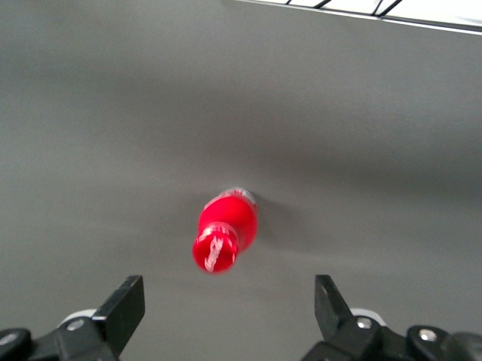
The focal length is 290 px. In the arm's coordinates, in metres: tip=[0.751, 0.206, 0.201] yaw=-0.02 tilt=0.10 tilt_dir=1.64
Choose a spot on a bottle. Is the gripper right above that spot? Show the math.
Bottle: pixel (224, 229)
Spot straight below the gripper: (230, 261)
Gap right in the picture ≈ -0.004 m
Gap up in the picture ≈ 0.020 m
Picture right, in the arm's axes = (cos(yaw), sin(yaw)) = (cos(-0.02), sin(-0.02)) = (1.000, -0.020)
Picture up, in the arm's axes = (-sin(yaw), cos(yaw)) = (0.020, 1.000)
Move = gap right · picture right + gap up · picture up = -0.004 · (1.000, -0.020) + 0.020 · (0.020, 1.000) = (-0.004, 0.020) m
Goal = tip + move = (0.751, 0.206) + (-0.004, 0.020) = (0.747, 0.226) m
Distance to move = √((-0.004)² + 0.020²) = 0.02040 m
Lined up (within 0.02 m)? 0.02040 ≥ 0.02, so no
